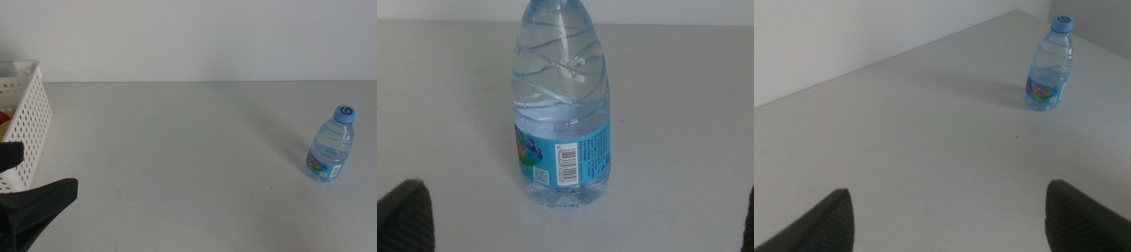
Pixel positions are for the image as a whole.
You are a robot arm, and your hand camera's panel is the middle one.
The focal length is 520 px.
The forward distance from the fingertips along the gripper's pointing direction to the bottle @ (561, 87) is 196 mm.
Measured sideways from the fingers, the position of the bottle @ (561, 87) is 7 mm to the left.
